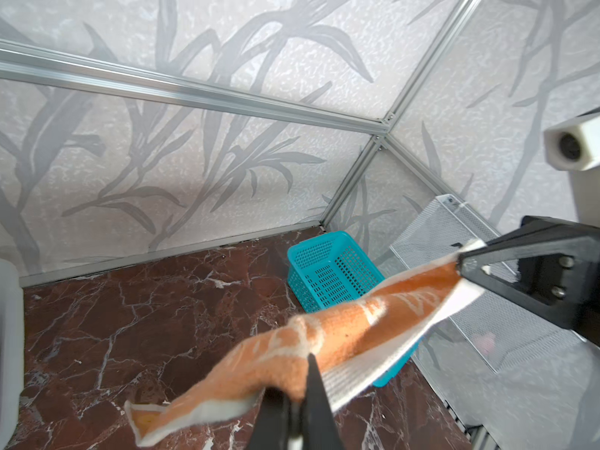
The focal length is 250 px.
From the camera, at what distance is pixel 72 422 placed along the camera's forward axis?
0.379 m

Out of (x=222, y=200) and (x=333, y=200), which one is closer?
(x=222, y=200)

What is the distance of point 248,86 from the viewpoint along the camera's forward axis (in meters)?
0.464

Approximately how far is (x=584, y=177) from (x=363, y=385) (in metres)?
0.222

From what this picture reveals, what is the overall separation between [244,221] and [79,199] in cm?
38.5

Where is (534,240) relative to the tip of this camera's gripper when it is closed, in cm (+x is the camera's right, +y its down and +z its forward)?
(17.2, -4.0, 9.1)

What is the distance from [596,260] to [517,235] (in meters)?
0.043

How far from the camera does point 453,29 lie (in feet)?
2.005

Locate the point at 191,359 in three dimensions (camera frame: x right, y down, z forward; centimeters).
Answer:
(-21.5, 24.9, 49.9)

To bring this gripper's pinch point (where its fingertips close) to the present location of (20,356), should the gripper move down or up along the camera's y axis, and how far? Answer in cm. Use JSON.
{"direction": "down", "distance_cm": 10.9}

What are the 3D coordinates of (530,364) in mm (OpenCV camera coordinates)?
(540, 305, 601)

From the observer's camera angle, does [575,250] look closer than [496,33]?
Yes

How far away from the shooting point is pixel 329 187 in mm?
887

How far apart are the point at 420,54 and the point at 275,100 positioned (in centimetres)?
42.6

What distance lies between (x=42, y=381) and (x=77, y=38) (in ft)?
1.545

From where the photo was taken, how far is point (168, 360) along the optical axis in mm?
481

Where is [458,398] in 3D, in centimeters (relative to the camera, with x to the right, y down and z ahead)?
(44.6, 45.4, 71.7)

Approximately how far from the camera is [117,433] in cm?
39.2

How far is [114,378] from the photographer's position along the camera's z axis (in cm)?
43.1

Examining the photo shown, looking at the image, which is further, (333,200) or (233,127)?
(333,200)

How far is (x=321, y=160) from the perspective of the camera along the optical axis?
2.464 feet

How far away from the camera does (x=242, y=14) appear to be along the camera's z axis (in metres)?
0.382

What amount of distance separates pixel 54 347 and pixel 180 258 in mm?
262

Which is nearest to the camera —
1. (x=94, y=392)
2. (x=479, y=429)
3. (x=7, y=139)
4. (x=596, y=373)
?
(x=7, y=139)

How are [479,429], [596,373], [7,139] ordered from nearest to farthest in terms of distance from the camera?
[7,139]
[596,373]
[479,429]

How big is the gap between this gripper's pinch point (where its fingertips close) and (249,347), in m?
0.020

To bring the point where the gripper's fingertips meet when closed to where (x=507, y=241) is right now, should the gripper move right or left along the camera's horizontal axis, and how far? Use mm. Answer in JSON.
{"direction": "right", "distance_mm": 163}
